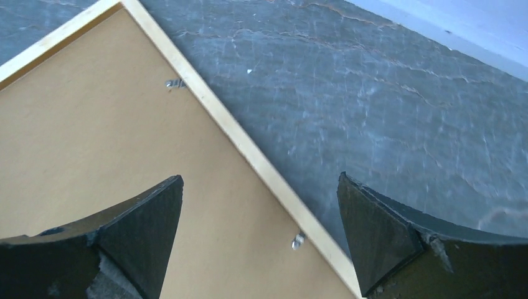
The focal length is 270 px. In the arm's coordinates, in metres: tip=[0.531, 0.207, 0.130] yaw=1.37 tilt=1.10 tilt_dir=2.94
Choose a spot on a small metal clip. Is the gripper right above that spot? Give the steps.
Small metal clip: at (297, 241)
Spot straight below the gripper: (259, 192)
Offset right in the picture ≈ 0.034 m
Offset up in the picture ≈ -0.044 m
Picture right, in the arm's axes = (cos(yaw), sin(yaw)) = (cos(1.37), sin(1.37)) = (0.199, 0.980)
Picture up, in the arm's axes = (-sin(yaw), cos(yaw)) = (-0.980, 0.199)
Move = offset right * picture right + offset up * picture up = 0.034 * (0.199, 0.980) + (-0.044) * (-0.980, 0.199) = (0.050, 0.025) m
New position = tip + move = (0.531, 0.207) + (0.050, 0.025) = (0.581, 0.232) m
Length of the move = sqrt(0.050^2 + 0.025^2) = 0.056 m
Lined up (within 0.02 m)? 0.056 >= 0.02, so no
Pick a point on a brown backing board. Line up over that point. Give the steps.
Brown backing board: at (101, 133)
Spot straight below the gripper: (259, 192)
Offset right in the picture ≈ -0.160 m
Offset up in the picture ≈ 0.059 m
Picture right, in the arm's axes = (cos(yaw), sin(yaw)) = (cos(1.37), sin(1.37)) = (0.199, 0.980)
Picture up, in the arm's axes = (-sin(yaw), cos(yaw)) = (-0.980, 0.199)
Move = offset right * picture right + offset up * picture up = -0.160 * (0.199, 0.980) + 0.059 * (-0.980, 0.199) = (-0.090, -0.145) m
New position = tip + move = (0.531, 0.207) + (-0.090, -0.145) = (0.441, 0.062) m
Length of the move = sqrt((-0.090)^2 + (-0.145)^2) = 0.171 m
Already lined up (within 0.02 m)? 0.171 >= 0.02, so no
